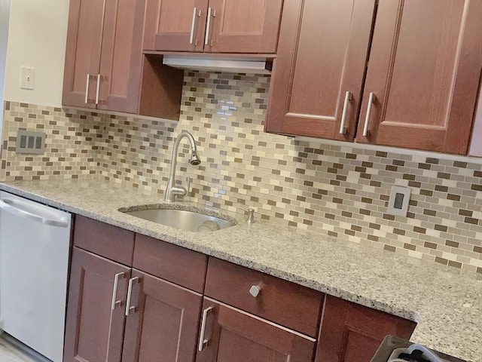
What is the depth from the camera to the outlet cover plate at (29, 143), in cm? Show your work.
Opposite edges: (16, 141), (45, 141)
Actual size parallel to the image plane ≈ 15.4 cm
Size in the image = 45 - 16 = 29 px
Focal length ≈ 430 px
Distance = focal length × actual size / size in the image = 430 × 15.4 / 29 = 228.3 cm
